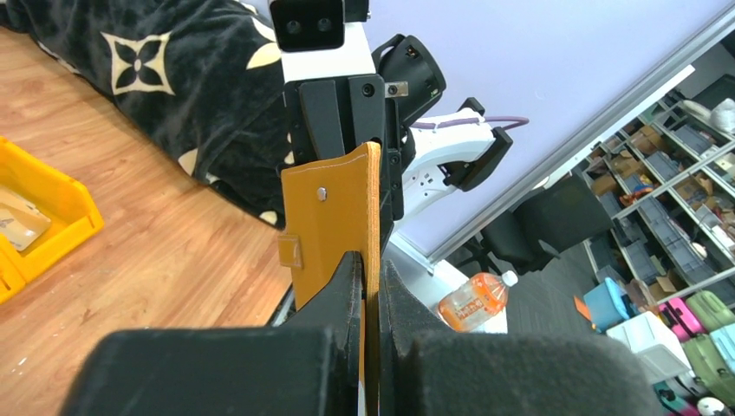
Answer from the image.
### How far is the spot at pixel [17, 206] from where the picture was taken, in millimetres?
The depth is 496 mm.

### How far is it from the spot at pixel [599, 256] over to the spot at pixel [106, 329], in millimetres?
5284 mm or so.

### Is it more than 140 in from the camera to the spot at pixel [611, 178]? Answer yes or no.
Yes

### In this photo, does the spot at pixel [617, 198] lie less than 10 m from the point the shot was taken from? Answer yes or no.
Yes

